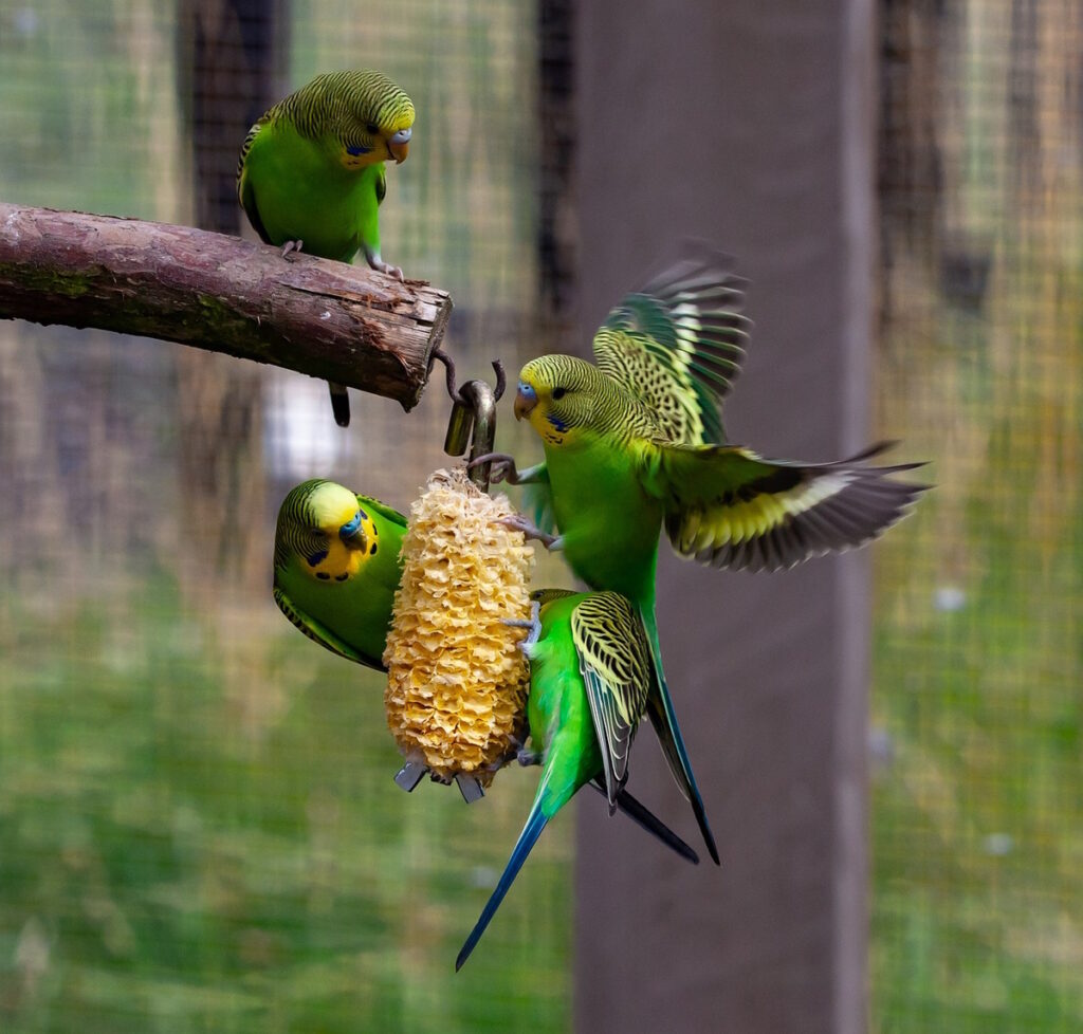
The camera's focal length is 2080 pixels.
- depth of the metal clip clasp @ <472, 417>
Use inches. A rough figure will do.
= 26
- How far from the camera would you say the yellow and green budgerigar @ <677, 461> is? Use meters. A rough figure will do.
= 0.69
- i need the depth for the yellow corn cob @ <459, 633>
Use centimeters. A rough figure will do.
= 64
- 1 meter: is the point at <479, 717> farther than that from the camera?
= No.
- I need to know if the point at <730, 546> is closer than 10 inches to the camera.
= No.
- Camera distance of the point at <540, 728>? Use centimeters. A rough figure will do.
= 67
